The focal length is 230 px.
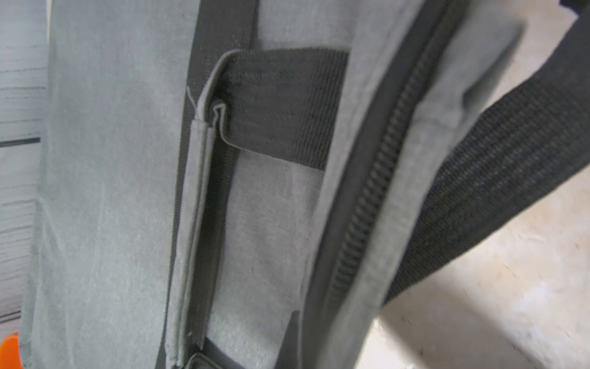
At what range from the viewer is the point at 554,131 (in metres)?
0.071

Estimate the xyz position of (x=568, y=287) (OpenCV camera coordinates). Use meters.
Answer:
(0.161, 0.057, 0.129)

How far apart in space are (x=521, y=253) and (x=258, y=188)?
0.164 meters

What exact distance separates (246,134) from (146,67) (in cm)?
8.8

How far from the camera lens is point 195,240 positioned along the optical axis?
0.111 m

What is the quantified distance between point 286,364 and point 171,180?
9.6 centimetres

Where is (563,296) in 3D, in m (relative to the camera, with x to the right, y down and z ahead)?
(0.159, 0.062, 0.130)

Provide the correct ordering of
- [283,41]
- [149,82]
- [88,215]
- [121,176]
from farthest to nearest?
1. [88,215]
2. [121,176]
3. [149,82]
4. [283,41]

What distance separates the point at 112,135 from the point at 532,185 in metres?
0.217

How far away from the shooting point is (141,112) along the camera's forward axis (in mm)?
133

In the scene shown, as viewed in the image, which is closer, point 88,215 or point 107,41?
point 107,41

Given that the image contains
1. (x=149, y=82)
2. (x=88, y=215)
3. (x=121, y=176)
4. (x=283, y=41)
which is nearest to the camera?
(x=283, y=41)

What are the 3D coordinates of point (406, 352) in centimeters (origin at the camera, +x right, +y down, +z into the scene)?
(7.7, 10.9, 15.6)

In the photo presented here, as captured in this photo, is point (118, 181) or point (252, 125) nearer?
point (252, 125)

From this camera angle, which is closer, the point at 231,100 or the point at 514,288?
the point at 231,100

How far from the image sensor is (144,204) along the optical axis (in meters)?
0.135

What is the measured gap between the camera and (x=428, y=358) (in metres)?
0.152

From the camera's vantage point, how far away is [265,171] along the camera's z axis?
99 millimetres

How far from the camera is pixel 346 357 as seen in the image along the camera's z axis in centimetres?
6.9

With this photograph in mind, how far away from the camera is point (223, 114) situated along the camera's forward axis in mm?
89

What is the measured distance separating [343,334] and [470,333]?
0.428 feet

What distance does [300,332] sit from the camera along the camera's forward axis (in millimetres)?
77
